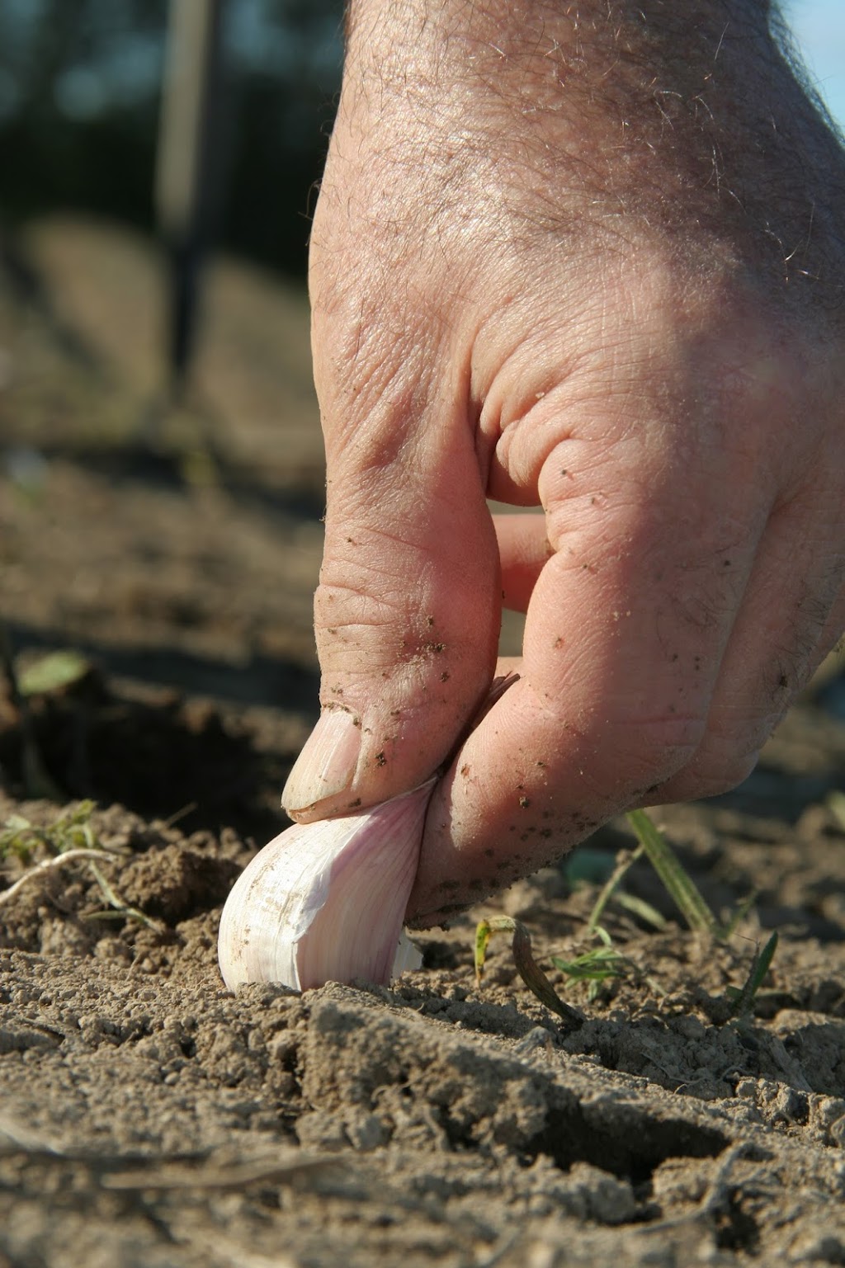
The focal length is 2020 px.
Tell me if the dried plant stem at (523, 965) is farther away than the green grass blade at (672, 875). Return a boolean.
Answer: false
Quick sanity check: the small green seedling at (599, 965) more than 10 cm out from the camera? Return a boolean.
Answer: true
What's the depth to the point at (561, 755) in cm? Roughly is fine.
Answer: 24 cm
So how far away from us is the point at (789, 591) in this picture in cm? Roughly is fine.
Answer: 25 cm
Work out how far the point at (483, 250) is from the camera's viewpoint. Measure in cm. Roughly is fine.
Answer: 25 cm
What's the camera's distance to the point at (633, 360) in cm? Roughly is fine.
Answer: 24 cm
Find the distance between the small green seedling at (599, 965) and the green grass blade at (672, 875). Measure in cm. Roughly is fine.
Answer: 3 cm
